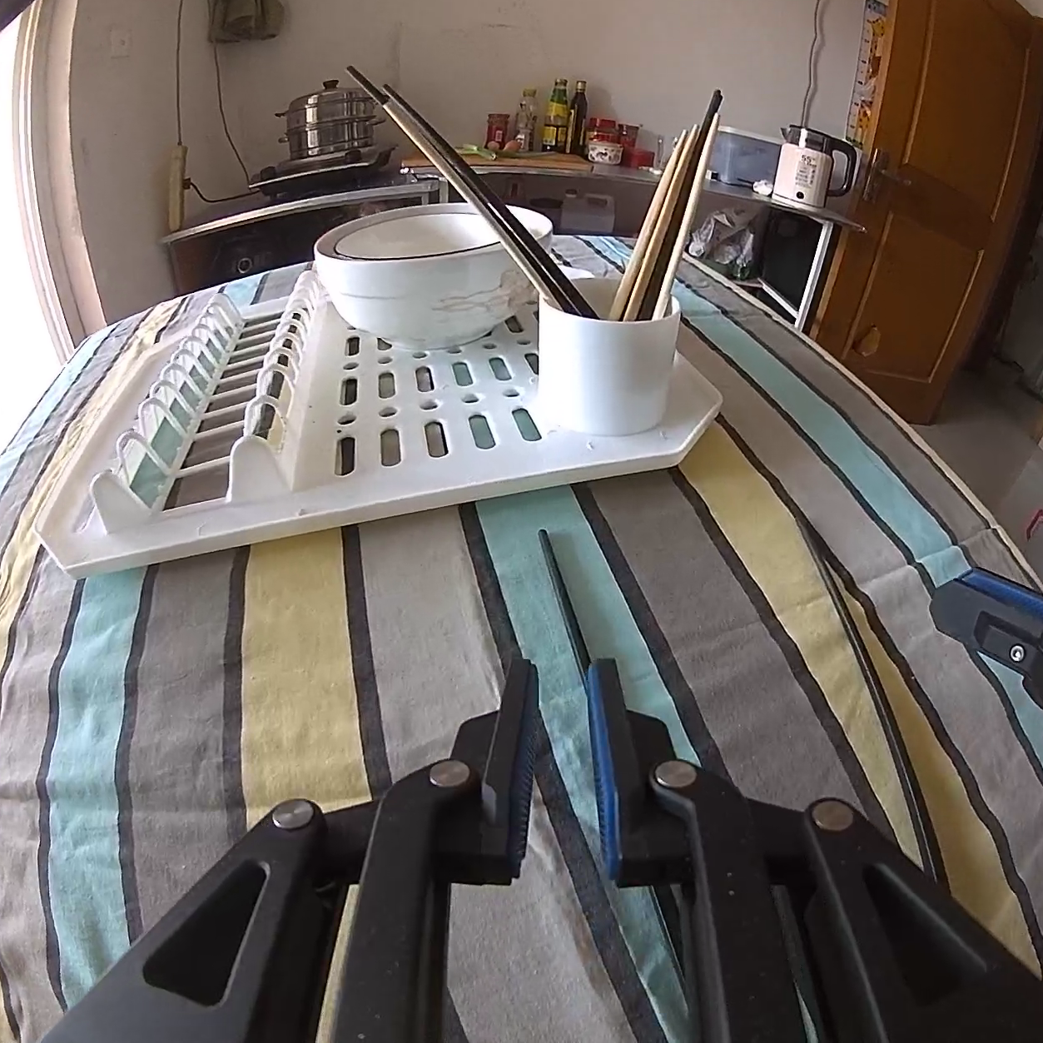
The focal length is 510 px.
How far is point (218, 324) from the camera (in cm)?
30.3
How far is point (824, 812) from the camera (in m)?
0.06
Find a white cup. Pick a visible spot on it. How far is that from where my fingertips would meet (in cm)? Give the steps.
Where the fingertips would meet: at (566, 676), depth ≈ 13.1 cm
White cup: at (603, 379), depth ≈ 22.3 cm
Ahead = object depth - fingertip depth = 22.3 - 13.1 = 9.2 cm
Right of the fingertips ≈ 1.7 cm
Down from the fingertips ≈ -10.8 cm
Straight-line distance = √(ahead² + right² + down²) = √(9.2² + 1.7² + (-10.8)²) = 14.3 cm
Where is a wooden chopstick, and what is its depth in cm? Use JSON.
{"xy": [538, 266], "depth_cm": 21.9}
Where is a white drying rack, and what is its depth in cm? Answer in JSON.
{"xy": [270, 424], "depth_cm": 20.3}
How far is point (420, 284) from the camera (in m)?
0.24
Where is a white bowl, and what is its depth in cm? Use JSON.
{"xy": [418, 278], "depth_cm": 23.8}
